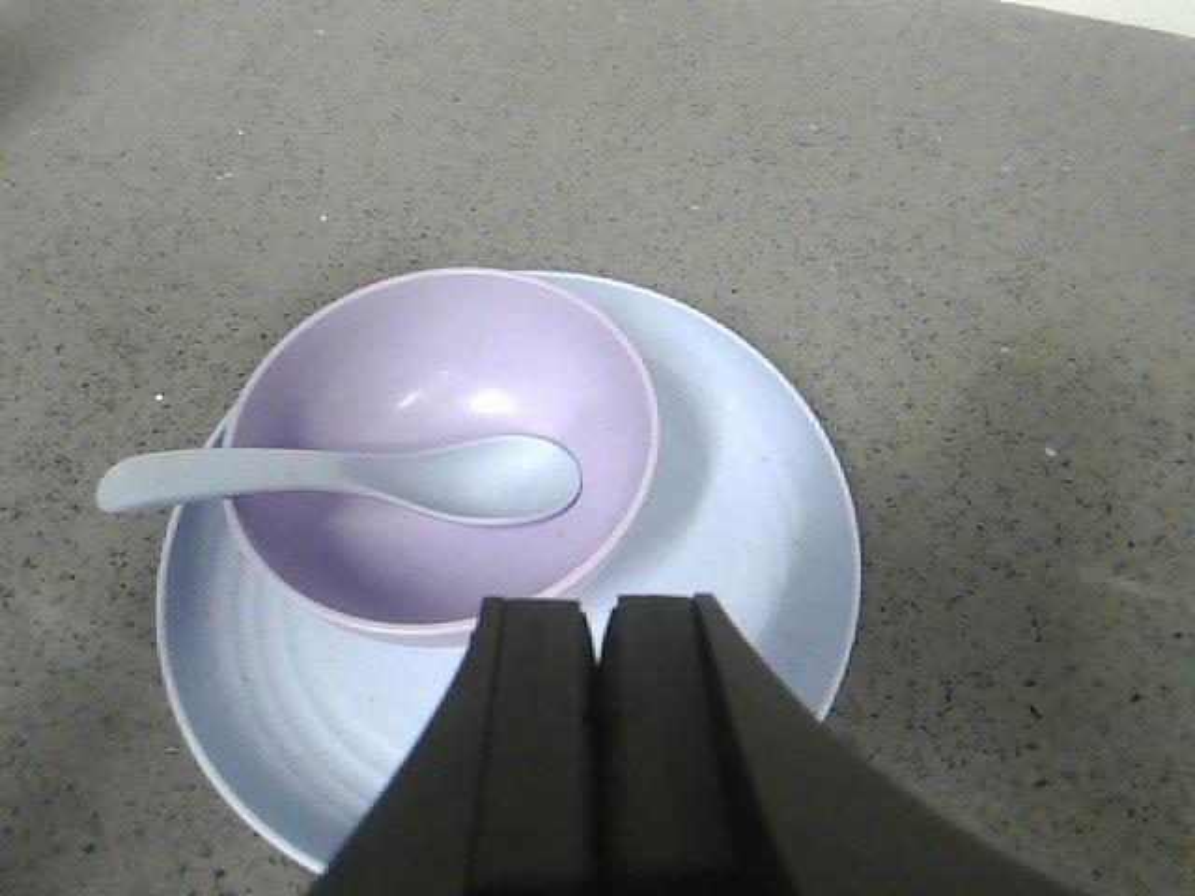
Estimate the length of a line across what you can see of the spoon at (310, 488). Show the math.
Actual size ≈ 15.1 cm
Edges: (97, 497), (579, 477)
Apparent size = √((579 - 97)² + (497 - 477)²) = 482 px
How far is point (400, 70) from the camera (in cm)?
49.0
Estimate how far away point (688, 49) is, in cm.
49.7
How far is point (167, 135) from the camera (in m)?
0.461
